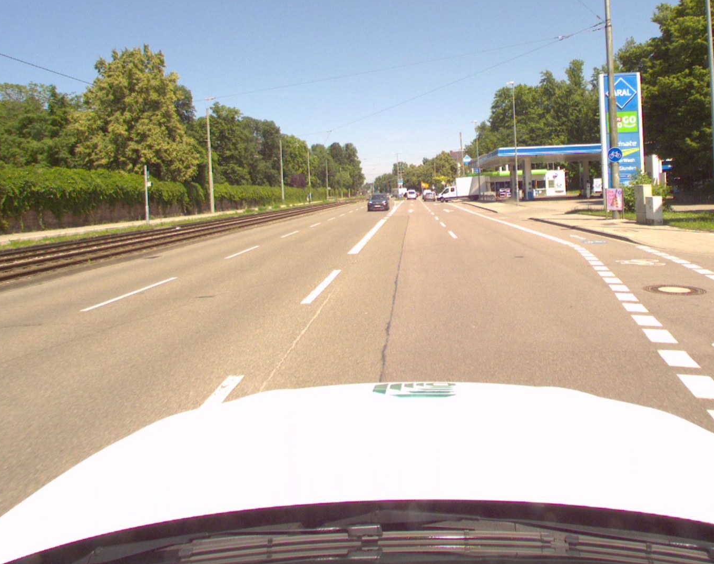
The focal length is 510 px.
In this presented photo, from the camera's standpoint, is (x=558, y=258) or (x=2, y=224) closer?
(x=558, y=258)

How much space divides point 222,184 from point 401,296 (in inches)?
2136

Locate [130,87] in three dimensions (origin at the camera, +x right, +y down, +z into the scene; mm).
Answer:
(-19870, -17161, 45212)

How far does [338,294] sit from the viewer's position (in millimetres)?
7697

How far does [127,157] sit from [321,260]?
39827mm

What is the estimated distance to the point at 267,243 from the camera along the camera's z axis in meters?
16.8

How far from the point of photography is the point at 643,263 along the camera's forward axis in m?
9.58

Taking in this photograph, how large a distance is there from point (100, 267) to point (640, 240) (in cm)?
1397

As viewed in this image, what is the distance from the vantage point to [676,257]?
34.4 feet

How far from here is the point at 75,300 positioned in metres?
8.52

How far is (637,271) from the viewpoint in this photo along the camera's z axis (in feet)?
28.3

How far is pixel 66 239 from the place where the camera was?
22.9 meters

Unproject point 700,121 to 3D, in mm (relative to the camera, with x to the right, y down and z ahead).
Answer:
(23201, -10477, 30990)

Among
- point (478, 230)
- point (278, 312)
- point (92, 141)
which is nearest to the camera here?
point (278, 312)

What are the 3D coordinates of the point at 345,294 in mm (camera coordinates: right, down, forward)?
(-123, 142, 7582)

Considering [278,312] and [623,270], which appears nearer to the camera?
[278,312]

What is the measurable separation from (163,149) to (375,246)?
36085mm

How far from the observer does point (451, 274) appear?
365 inches

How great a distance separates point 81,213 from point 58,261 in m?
20.9

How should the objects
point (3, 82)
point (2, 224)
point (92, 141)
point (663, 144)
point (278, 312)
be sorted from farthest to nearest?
point (3, 82) > point (92, 141) > point (663, 144) > point (2, 224) > point (278, 312)

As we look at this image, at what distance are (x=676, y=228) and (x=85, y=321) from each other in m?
15.9

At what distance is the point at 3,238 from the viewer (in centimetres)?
2392

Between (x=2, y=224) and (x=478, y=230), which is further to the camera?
(x=2, y=224)
